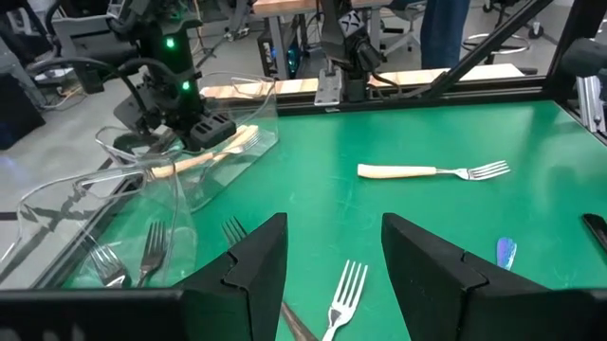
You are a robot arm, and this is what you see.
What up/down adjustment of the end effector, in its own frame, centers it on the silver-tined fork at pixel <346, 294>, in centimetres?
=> Go 16.5 cm down.
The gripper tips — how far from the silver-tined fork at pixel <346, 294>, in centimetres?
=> About 22.7 cm straight-line.
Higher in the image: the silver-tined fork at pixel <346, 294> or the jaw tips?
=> The jaw tips are higher in the image.
